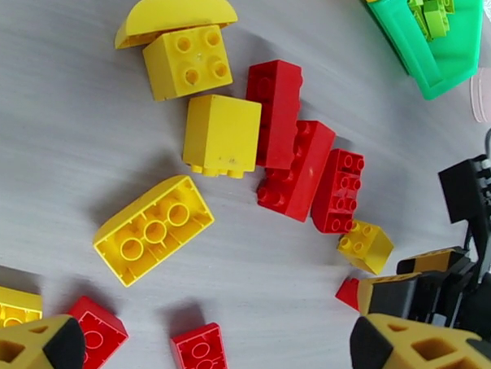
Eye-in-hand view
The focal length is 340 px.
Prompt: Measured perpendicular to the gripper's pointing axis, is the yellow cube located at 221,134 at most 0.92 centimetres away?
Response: Nope.

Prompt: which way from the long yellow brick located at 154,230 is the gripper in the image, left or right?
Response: Right.

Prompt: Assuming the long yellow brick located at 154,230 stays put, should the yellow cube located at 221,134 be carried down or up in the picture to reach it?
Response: Down.

